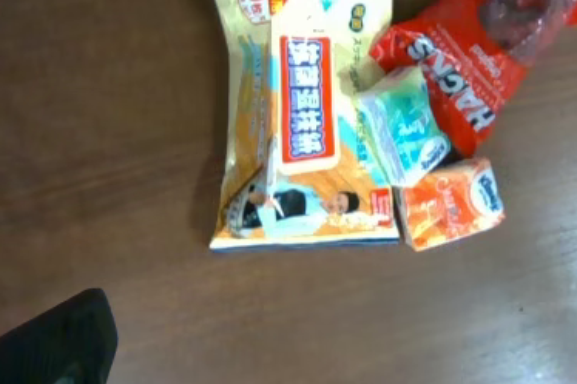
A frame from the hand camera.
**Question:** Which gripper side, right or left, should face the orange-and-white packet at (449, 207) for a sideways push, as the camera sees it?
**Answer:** right

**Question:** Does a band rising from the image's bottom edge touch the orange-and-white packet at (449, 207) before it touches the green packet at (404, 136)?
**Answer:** yes

